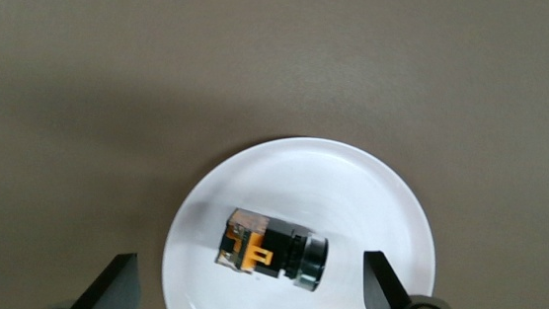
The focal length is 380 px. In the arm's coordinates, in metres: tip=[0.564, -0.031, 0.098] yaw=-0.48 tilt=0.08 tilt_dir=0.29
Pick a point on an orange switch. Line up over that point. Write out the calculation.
Orange switch: at (271, 250)
Going straight down, the gripper lands at: (250, 197)
Gap right in the image ≈ 0.012 m
Gap up in the image ≈ -0.025 m
Image right, in the arm's axes = (cos(yaw), sin(yaw)) = (cos(-0.48), sin(-0.48)) = (0.887, -0.462)
Image up, in the arm's axes = (-sin(yaw), cos(yaw)) = (0.462, 0.887)
Move = gap right × image right + gap up × image up = 0.012 × (0.887, -0.462) + (-0.025) × (0.462, 0.887) = (-0.001, -0.028) m
Target = tip + move = (0.564, -0.031) + (-0.001, -0.028) = (0.563, -0.059) m
Length of the move = √((-0.001)² + (-0.028)²) = 0.028 m
Lined up to begin with (within 0.02 m)? 0.028 ≥ 0.02, so no
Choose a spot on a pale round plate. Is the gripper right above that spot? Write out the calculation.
Pale round plate: at (352, 189)
Going straight down, the gripper lands at: (250, 197)
Gap right in the image ≈ 0.071 m
Gap up in the image ≈ 0.004 m
Image right, in the arm's axes = (cos(yaw), sin(yaw)) = (cos(-0.48), sin(-0.48)) = (0.887, -0.462)
Image up, in the arm's axes = (-sin(yaw), cos(yaw)) = (0.462, 0.887)
Move = gap right × image right + gap up × image up = 0.071 × (0.887, -0.462) + 0.004 × (0.462, 0.887) = (0.065, -0.029) m
Target = tip + move = (0.564, -0.031) + (0.065, -0.029) = (0.629, -0.060) m
Length of the move = √(0.065² + (-0.029)²) = 0.071 m
Lined up (within 0.02 m)? 0.071 ≥ 0.02, so no
